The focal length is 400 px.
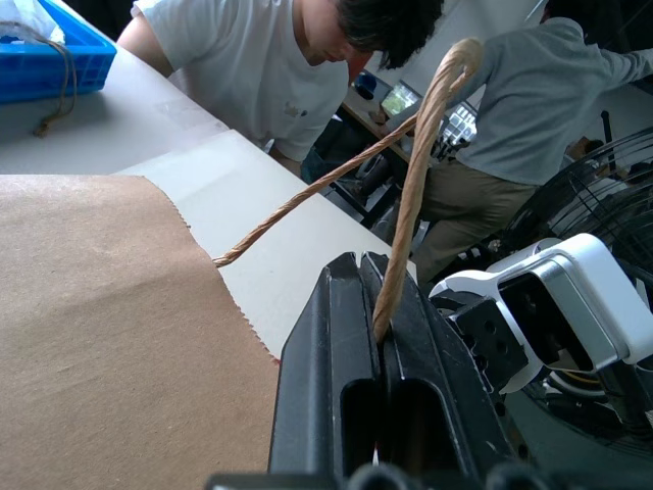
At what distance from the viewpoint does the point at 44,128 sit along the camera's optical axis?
14.60 inches

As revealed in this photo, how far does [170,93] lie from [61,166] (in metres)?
0.314

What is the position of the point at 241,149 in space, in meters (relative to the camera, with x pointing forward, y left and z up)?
(0.621, 0.132, 0.150)

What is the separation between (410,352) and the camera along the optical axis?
0.204ft

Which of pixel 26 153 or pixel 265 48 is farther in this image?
pixel 265 48

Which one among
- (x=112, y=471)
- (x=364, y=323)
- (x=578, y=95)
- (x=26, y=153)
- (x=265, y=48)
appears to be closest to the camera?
(x=364, y=323)

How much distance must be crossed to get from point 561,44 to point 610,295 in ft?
4.250

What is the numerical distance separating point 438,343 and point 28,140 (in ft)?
1.348

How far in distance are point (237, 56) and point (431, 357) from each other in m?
0.757

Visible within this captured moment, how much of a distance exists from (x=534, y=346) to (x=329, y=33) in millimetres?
659

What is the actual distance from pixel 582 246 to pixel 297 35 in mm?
720

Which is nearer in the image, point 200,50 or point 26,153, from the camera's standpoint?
point 26,153

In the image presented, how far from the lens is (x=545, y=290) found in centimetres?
16.5

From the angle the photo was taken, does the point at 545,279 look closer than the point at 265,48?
Yes

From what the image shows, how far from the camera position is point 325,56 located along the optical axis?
2.519 ft

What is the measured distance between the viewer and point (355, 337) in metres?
0.064

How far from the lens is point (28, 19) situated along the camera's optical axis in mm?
364

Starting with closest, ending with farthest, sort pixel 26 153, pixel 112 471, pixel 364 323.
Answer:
pixel 364 323, pixel 112 471, pixel 26 153

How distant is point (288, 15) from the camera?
0.711 metres

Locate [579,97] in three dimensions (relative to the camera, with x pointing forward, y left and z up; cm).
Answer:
(117.6, -74.7, 44.2)

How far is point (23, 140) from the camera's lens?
1.124 ft

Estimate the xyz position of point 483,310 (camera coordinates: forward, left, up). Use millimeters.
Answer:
(179, -70, -29)

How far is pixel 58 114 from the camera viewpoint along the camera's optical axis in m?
0.401
